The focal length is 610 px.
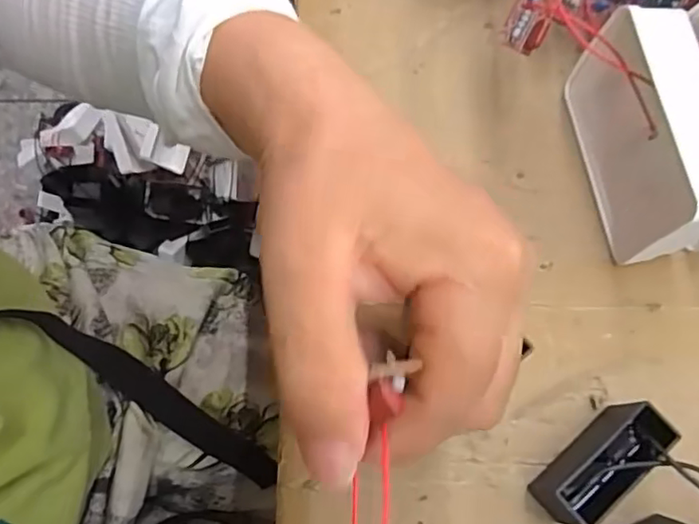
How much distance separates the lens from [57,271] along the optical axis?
40.5 centimetres

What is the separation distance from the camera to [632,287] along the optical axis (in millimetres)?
256

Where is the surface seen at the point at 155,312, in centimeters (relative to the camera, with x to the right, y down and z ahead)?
(-13.3, 3.5, 41.2)

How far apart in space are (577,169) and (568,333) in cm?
7.8

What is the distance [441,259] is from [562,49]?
19.7 cm

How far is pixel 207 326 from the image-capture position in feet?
1.411

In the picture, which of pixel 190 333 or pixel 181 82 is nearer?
pixel 181 82

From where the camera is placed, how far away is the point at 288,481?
229mm

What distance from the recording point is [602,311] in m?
0.252

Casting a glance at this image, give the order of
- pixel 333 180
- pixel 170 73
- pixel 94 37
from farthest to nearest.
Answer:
pixel 94 37 > pixel 170 73 > pixel 333 180

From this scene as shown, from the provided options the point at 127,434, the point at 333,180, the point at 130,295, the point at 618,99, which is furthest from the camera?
the point at 130,295

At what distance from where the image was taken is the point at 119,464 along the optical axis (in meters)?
0.371

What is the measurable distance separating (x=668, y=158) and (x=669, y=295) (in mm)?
58

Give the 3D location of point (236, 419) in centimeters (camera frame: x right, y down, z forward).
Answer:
(-7.8, 10.9, 41.2)

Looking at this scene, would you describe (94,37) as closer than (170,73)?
No

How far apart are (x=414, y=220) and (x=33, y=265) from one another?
318mm

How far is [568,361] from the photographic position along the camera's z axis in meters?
0.246

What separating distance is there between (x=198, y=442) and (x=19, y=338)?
0.441 feet

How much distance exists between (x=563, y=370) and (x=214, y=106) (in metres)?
0.167

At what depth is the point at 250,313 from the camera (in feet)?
1.482

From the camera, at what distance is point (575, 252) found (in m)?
0.262

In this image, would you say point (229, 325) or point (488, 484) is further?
point (229, 325)

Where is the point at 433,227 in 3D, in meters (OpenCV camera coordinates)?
(0.020, -0.008, 0.146)
